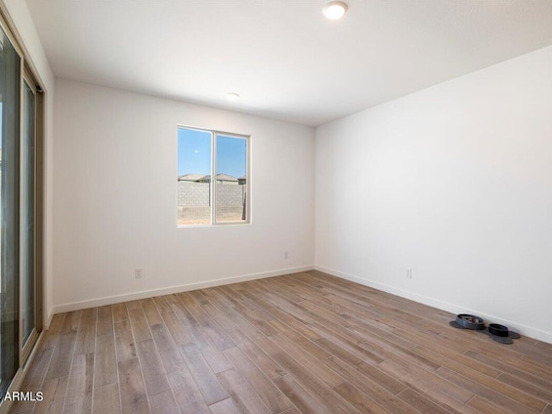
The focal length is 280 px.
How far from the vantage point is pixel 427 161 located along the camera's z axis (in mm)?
3391

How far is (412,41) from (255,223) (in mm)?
3187

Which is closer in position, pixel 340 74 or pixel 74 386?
pixel 74 386

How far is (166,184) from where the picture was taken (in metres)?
3.85

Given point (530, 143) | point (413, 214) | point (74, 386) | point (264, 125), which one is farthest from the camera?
point (264, 125)

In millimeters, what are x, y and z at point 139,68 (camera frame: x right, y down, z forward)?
(-1459, -1482, 3013)

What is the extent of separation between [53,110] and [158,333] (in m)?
2.67

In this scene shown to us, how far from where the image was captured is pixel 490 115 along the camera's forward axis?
281cm

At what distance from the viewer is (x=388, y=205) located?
3858mm

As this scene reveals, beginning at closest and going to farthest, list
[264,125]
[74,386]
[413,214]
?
[74,386] → [413,214] → [264,125]

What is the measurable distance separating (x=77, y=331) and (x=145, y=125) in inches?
97.8

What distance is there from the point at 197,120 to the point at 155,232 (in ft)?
5.62

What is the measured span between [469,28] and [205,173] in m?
3.52

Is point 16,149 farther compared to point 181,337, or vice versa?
point 181,337

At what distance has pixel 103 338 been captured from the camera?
8.53ft

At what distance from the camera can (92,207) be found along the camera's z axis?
3.39 metres

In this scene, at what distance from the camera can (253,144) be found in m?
4.59

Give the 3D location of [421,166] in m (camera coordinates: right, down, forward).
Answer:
(1.86, -0.52, 3.46)

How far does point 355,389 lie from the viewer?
1830 mm

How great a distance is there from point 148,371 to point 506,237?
135 inches

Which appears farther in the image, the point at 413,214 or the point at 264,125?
the point at 264,125

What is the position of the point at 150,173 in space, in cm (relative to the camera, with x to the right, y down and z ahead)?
(-166, -45, 374)

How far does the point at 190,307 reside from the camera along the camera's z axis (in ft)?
11.0
